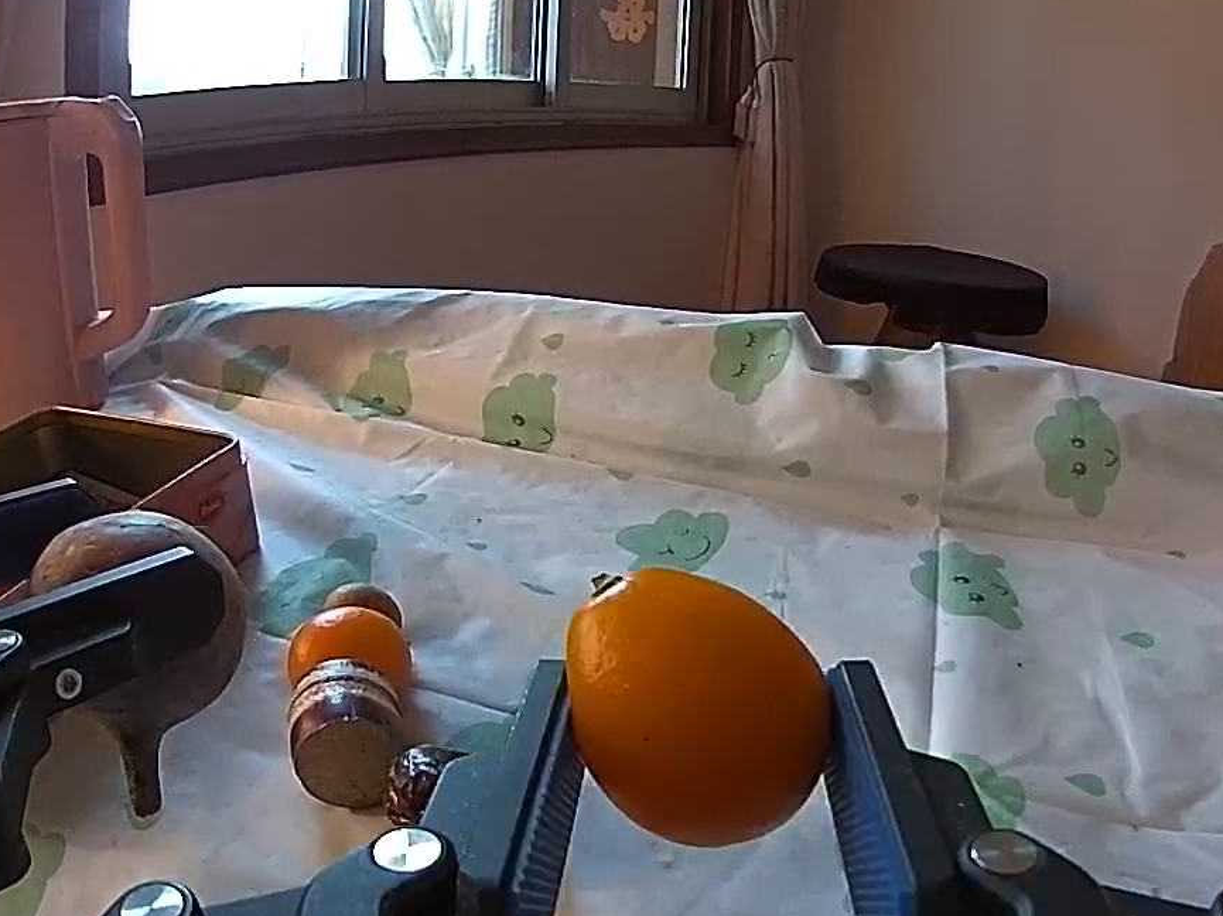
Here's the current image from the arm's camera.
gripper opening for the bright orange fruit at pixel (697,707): 3.3cm.
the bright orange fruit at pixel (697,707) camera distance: 10.1cm.
